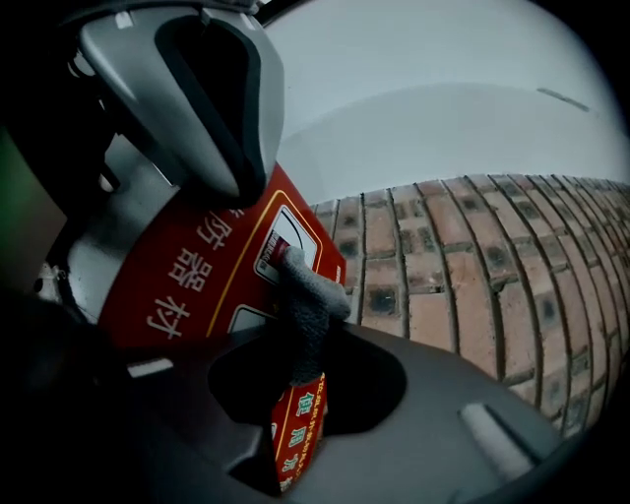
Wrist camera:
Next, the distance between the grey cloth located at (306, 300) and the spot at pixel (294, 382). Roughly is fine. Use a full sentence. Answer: In the real scene, the grey cloth located at (306, 300) and the spot at pixel (294, 382) are separated by 0.06 m, point to point.
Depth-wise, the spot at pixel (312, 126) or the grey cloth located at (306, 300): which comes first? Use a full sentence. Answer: Of the spot at pixel (312, 126) and the grey cloth located at (306, 300), nearest the camera position is the grey cloth located at (306, 300).
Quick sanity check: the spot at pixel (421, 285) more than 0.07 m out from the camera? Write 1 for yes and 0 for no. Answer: 1
